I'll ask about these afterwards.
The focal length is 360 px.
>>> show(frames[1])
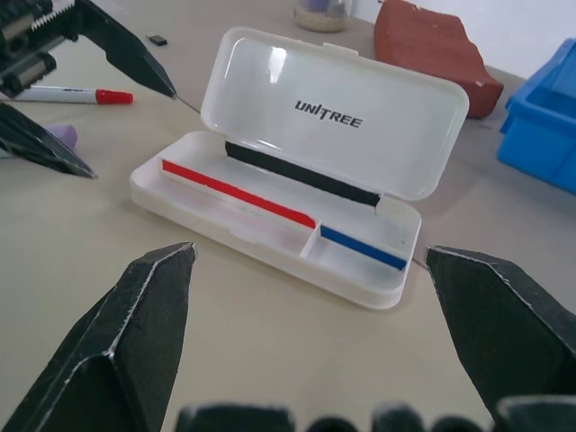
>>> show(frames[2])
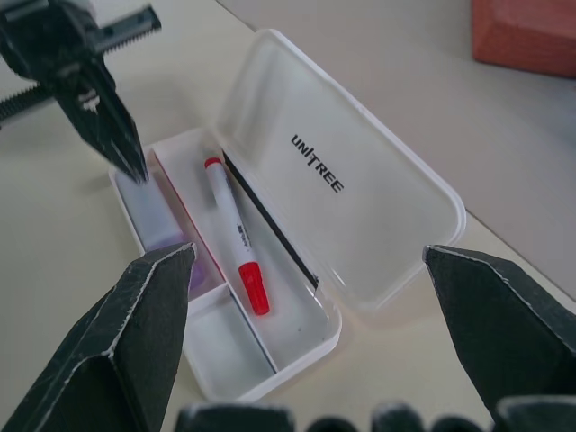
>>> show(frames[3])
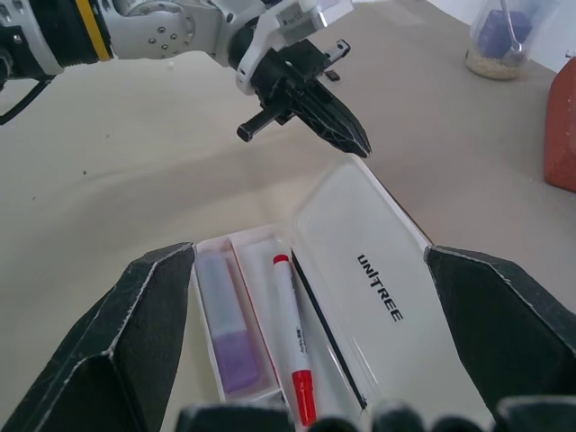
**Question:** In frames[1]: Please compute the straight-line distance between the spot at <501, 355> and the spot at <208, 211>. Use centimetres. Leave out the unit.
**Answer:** 21.1

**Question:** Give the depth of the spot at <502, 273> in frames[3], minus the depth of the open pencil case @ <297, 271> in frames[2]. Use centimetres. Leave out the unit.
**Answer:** -16.0

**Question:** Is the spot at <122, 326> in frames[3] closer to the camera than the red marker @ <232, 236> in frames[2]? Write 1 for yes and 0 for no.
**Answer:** 1

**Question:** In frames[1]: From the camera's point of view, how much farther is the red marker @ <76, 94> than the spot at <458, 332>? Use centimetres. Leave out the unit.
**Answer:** 25.9

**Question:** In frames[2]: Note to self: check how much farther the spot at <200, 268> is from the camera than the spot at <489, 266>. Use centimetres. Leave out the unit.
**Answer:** 15.1

